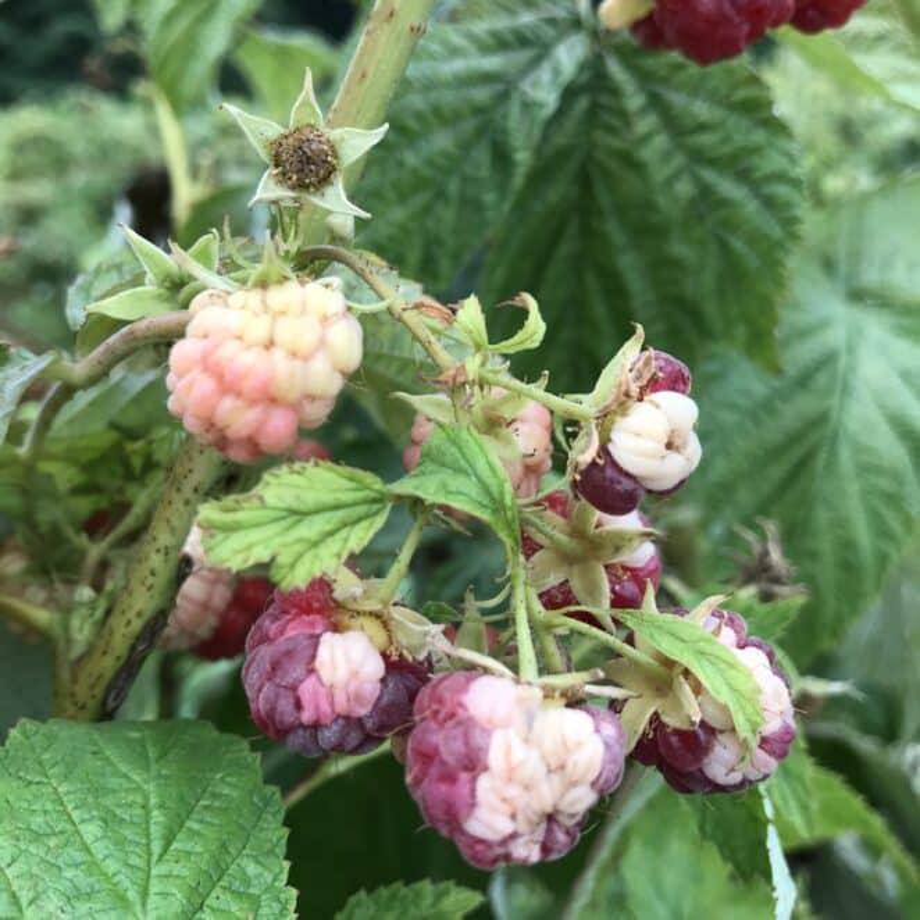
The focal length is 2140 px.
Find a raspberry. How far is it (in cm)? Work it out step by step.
Position in the image: (509, 766)
Endpoints: (409, 741), (609, 791)
Apparent span = √((609 − 409)² + (791 − 741)²) = 206 px
True span ≈ 1.8 cm
Depth = focal length × true span / apparent span = 2140 × 1.8 / 206 = 18.7 cm
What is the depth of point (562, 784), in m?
0.184
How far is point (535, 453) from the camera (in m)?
0.210
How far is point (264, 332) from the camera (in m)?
0.194
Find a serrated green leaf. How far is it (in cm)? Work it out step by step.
Position in the image: (296, 521)
Endpoints: (204, 542), (388, 500)
Apparent span = √((388 − 204)² + (542 − 500)²) = 189 px
True span ≈ 1.7 cm
Depth = focal length × true span / apparent span = 2140 × 1.7 / 189 = 19.2 cm
